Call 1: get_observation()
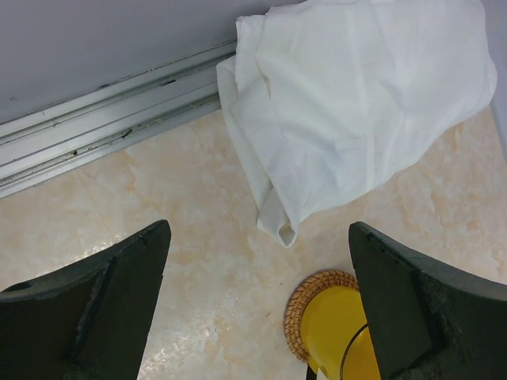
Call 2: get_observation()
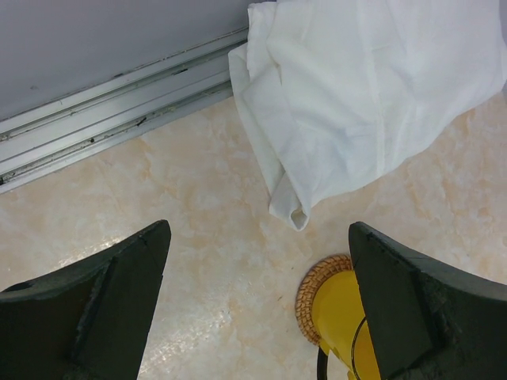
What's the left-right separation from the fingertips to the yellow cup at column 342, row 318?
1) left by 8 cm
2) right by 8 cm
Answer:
2
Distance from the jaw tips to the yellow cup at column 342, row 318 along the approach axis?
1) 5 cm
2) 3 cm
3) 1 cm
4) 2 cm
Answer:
3
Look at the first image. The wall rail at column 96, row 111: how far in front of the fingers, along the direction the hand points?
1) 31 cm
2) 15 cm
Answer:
2
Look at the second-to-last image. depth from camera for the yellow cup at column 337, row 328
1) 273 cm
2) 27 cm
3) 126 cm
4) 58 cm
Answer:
2
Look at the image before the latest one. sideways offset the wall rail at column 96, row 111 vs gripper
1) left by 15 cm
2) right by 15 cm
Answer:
1
